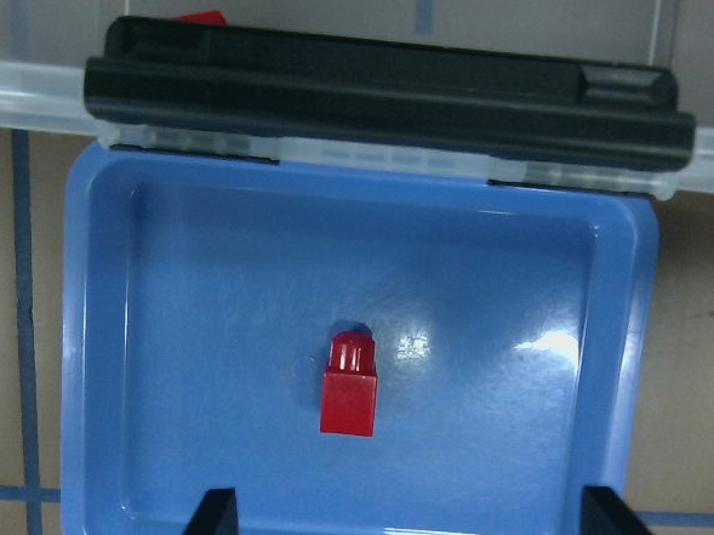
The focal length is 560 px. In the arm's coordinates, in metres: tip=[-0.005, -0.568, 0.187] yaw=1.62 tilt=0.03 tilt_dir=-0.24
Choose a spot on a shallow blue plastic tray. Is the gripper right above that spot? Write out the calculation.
Shallow blue plastic tray: pixel (510, 487)
Where the gripper would land: (390, 345)
Offset right in the picture ≈ 0.077 m
Offset up in the picture ≈ -0.094 m
Picture right, in the arm's axes = (cos(yaw), sin(yaw)) = (cos(1.62), sin(1.62)) = (-0.049, 0.999)
Picture up, in the arm's axes = (-sin(yaw), cos(yaw)) = (-0.999, -0.049)
Move = offset right × picture right + offset up × picture up = 0.077 × (-0.049, 0.999) + (-0.094) × (-0.999, -0.049) = (0.090, 0.082) m
Goal = tip + move = (-0.005, -0.568) + (0.090, 0.082) = (0.085, -0.486) m
Distance to move = √(0.090² + 0.082²) = 0.122 m
Lined up (within 0.02 m)? 0.122 ≥ 0.02, so no
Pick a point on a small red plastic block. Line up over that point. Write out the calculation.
Small red plastic block: pixel (347, 399)
Where the gripper would land: (390, 345)
Offset right in the picture ≈ -0.025 m
Offset up in the picture ≈ -0.024 m
Picture right, in the arm's axes = (cos(yaw), sin(yaw)) = (cos(1.62), sin(1.62)) = (-0.049, 0.999)
Picture up, in the arm's axes = (-sin(yaw), cos(yaw)) = (-0.999, -0.049)
Move = offset right × picture right + offset up × picture up = -0.025 × (-0.049, 0.999) + (-0.024) × (-0.999, -0.049) = (0.025, -0.024) m
Goal = tip + move = (-0.005, -0.568) + (0.025, -0.024) = (0.020, -0.592) m
Distance to move = √(0.025² + (-0.024)²) = 0.035 m
Lined up before the move (within 0.02 m)? 0.035 ≥ 0.02, so no
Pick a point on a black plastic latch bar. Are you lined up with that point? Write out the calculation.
Black plastic latch bar: pixel (377, 90)
Where the gripper would land: (390, 345)
Offset right in the picture ≈ -0.008 m
Offset up in the picture ≈ 0.116 m
Picture right, in the arm's axes = (cos(yaw), sin(yaw)) = (cos(1.62), sin(1.62)) = (-0.049, 0.999)
Picture up, in the arm's axes = (-sin(yaw), cos(yaw)) = (-0.999, -0.049)
Move = offset right × picture right + offset up × picture up = -0.008 × (-0.049, 0.999) + 0.116 × (-0.999, -0.049) = (-0.115, -0.014) m
Goal = tip + move = (-0.005, -0.568) + (-0.115, -0.014) = (-0.120, -0.582) m
Distance to move = √((-0.115)² + (-0.014)²) = 0.116 m
Lined up (within 0.02 m)? 0.116 ≥ 0.02, so no
